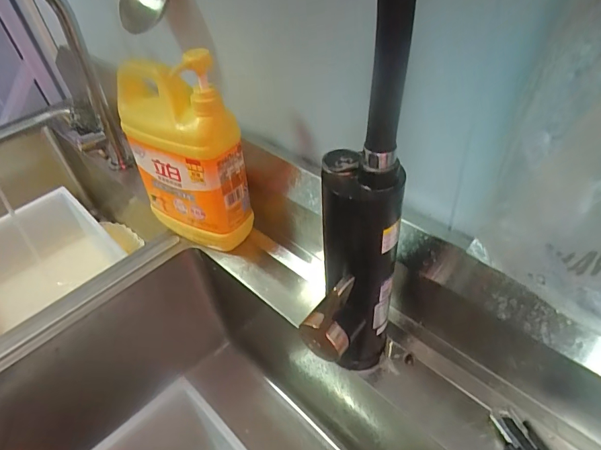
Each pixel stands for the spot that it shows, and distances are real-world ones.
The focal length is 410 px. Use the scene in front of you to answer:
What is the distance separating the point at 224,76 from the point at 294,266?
0.806 feet

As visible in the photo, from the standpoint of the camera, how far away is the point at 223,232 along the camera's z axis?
19.59 inches

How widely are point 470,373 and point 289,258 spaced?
241 mm

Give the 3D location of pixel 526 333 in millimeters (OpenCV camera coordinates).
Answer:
(180, 86, 327)

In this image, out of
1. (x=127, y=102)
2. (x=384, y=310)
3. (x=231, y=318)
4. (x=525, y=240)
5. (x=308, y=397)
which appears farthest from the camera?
(x=231, y=318)

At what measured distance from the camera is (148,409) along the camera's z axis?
1.702 ft

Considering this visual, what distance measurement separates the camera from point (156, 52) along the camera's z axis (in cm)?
57.2

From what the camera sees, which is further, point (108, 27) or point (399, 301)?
point (108, 27)

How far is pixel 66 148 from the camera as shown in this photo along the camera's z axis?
32.99 inches

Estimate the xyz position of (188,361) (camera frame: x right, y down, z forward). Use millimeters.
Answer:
(-187, 229, 689)

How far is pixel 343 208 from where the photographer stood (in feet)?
0.957

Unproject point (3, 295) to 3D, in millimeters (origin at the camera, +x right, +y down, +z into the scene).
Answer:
(-568, 134, 788)

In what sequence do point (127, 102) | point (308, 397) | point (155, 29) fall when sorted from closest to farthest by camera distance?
1. point (127, 102)
2. point (155, 29)
3. point (308, 397)

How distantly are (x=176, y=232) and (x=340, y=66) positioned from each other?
0.293m

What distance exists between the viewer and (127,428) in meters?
0.514

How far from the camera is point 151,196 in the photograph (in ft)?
1.730

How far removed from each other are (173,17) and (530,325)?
52.9cm

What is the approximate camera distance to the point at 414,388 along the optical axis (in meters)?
0.400

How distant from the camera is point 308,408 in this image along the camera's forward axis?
597 mm

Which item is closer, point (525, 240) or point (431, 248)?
point (525, 240)

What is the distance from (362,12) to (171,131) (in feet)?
0.753

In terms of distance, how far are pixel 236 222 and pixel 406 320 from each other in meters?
0.225

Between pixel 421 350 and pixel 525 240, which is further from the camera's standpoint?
pixel 421 350
